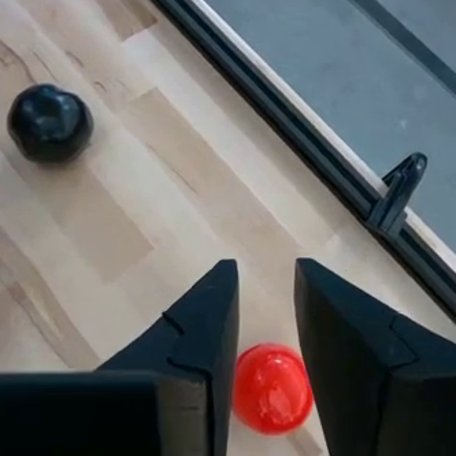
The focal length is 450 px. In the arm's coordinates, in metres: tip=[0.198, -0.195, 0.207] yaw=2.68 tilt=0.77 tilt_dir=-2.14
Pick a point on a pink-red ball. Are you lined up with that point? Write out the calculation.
Pink-red ball: at (271, 388)
Spot straight below the gripper: (214, 356)
Gap right in the image ≈ 0.033 m
Gap up in the image ≈ -0.021 m
Image right, in the arm's axes = (cos(yaw), sin(yaw)) = (cos(2.68), sin(2.68)) = (-0.895, 0.445)
Image up, in the arm's axes = (-sin(yaw), cos(yaw)) = (-0.445, -0.895)
Move = gap right × image right + gap up × image up = 0.033 × (-0.895, 0.445) + (-0.021) × (-0.445, -0.895) = (-0.020, 0.033) m
Goal = tip + move = (0.198, -0.195) + (-0.020, 0.033) = (0.178, -0.162) m
Distance to move = √((-0.020)² + 0.033²) = 0.039 m
Lined up (within 0.02 m)? 0.039 ≥ 0.02, so no
